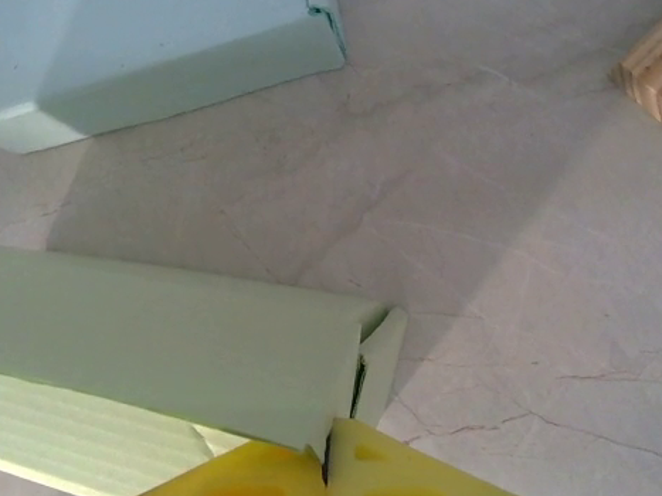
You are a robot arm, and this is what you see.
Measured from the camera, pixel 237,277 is 21.9 cm away.
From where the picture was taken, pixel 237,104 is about 22.1 cm away.
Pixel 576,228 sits 19.4 cm from the camera.
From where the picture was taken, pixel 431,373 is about 20.3 cm away.
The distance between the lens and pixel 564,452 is 19.3 cm.
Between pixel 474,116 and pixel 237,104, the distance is 9.2 cm.
